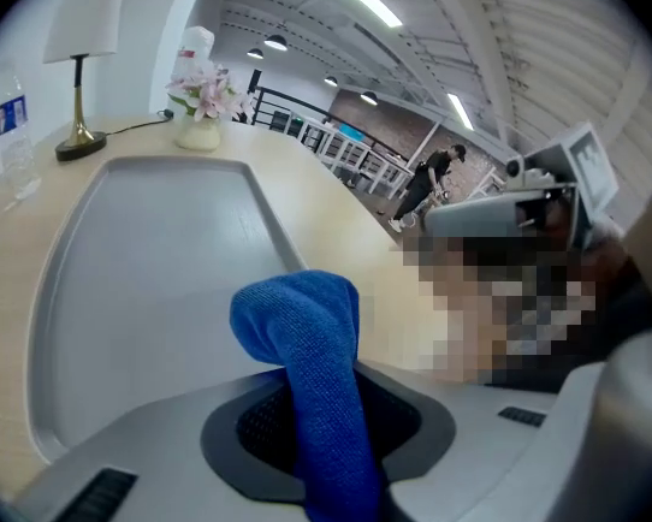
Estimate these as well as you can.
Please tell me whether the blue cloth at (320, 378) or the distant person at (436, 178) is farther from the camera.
The distant person is further.

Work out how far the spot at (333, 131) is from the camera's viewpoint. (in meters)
That's 2.646 meters.

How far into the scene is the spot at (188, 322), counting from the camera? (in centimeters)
The camera is 12.3 centimeters from the spot at (188, 322).

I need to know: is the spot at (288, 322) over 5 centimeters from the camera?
Yes

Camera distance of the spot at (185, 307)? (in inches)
It's 5.1 inches away.

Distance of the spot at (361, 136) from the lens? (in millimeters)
Somewhere near 3019 millimeters.

